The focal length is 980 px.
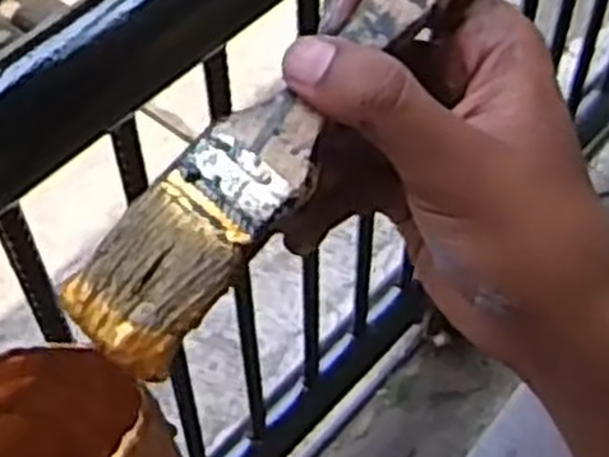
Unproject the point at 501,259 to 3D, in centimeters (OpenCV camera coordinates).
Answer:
(5.4, 0.9, 27.5)

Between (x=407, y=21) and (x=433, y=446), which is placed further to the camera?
(x=433, y=446)

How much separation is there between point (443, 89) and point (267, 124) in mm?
61

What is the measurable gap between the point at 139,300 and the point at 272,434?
54.5 cm

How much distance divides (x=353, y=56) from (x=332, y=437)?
2.373ft

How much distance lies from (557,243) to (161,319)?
110mm

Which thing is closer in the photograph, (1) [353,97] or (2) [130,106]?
(1) [353,97]

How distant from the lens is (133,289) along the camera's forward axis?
262 millimetres

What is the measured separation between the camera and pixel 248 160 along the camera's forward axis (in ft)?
0.889

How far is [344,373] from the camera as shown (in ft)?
2.692

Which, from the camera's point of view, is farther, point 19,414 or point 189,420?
point 189,420

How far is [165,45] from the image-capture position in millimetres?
395

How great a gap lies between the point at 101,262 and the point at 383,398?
0.734 m

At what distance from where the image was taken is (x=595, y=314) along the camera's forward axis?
28.2 cm

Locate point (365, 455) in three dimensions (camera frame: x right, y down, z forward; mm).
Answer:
(58, 217, 936)

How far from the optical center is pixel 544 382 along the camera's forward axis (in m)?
0.310

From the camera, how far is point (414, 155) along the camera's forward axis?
0.858 feet

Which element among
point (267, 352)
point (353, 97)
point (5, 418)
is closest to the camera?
point (353, 97)

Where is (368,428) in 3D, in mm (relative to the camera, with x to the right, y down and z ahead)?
(62, 194, 951)

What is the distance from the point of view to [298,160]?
27.0 cm

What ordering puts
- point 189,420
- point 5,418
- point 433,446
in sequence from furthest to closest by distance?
point 433,446 → point 189,420 → point 5,418

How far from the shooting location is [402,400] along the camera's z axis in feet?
3.171
